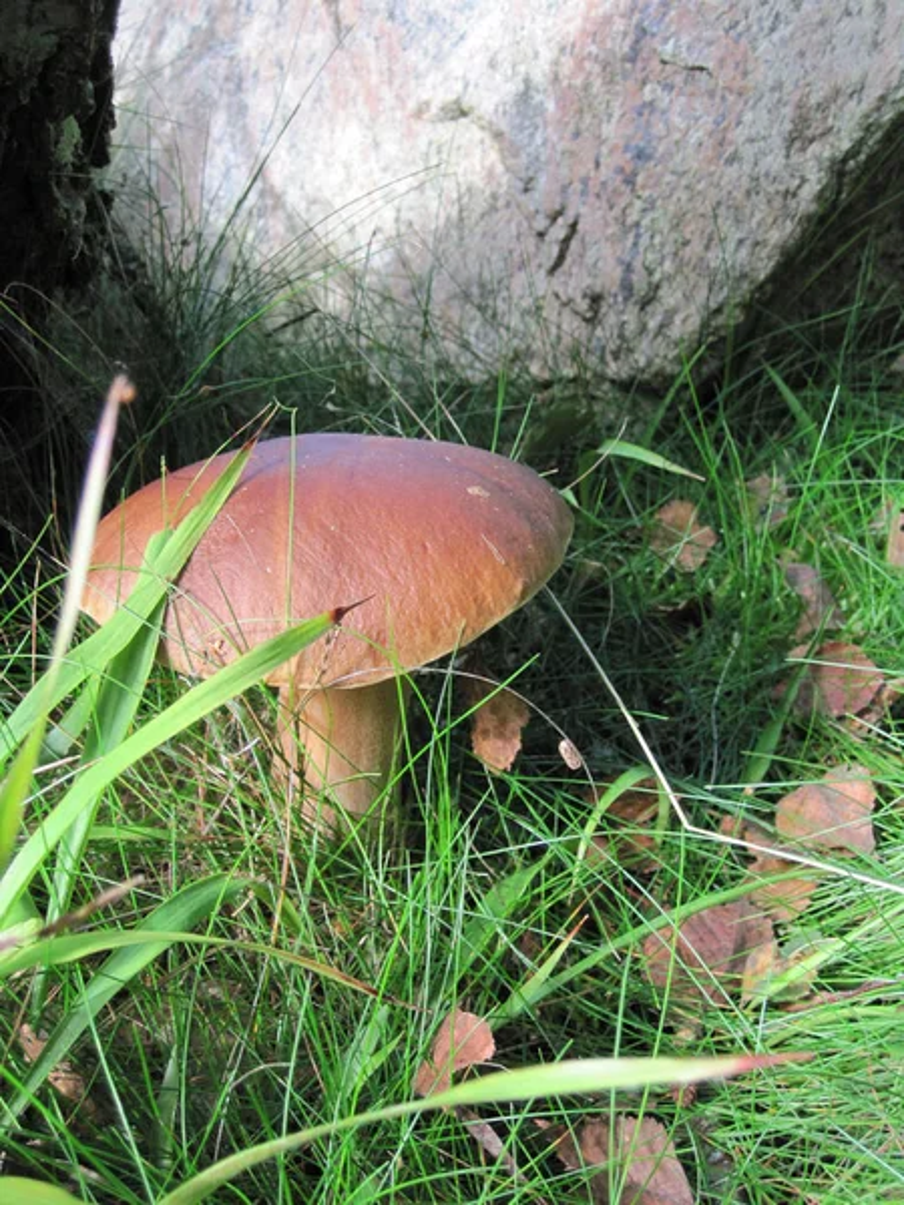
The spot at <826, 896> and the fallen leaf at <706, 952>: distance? 4.9 centimeters.
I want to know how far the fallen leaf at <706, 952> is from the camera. 56.5 centimeters.
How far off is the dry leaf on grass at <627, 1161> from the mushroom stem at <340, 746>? 17.4 centimeters.
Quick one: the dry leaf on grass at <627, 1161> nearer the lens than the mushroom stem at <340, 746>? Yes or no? Yes.
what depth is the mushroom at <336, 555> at 49.4 centimeters.
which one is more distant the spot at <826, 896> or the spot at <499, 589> The spot at <826, 896>.
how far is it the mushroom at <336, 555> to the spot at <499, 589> 5.0 centimeters.
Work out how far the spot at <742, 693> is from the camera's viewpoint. 67.2 centimeters.
